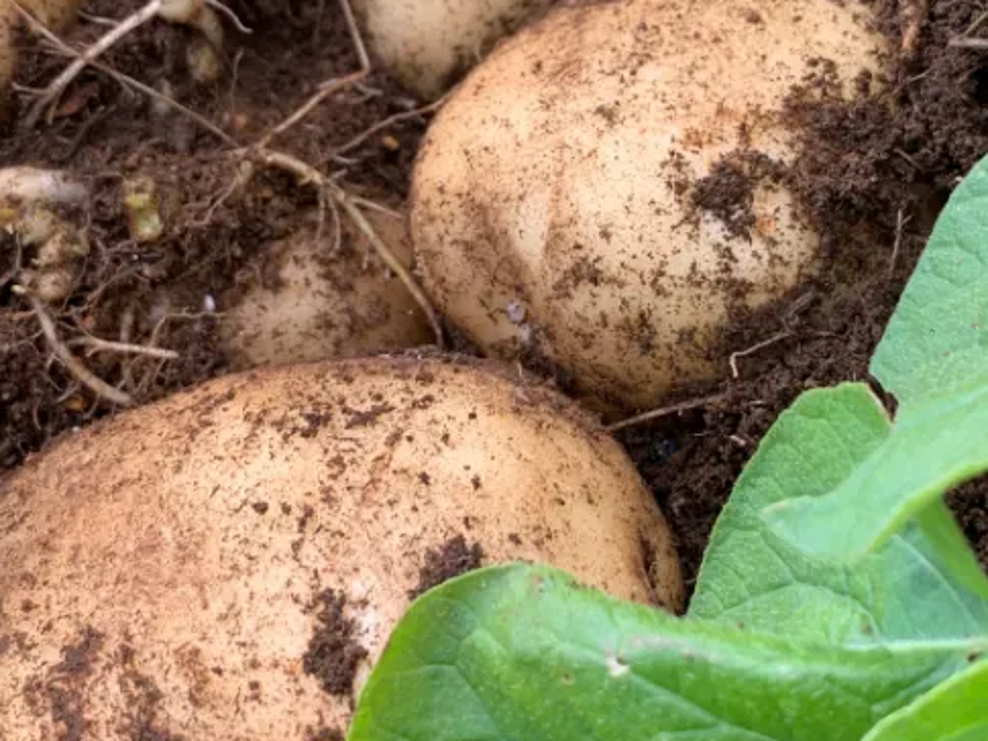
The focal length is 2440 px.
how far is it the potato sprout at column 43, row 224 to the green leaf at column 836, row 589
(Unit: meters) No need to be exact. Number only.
0.14

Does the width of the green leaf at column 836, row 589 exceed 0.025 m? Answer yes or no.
Yes.

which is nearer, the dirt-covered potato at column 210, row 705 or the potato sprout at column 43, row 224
dirt-covered potato

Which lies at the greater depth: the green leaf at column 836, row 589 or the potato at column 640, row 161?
potato

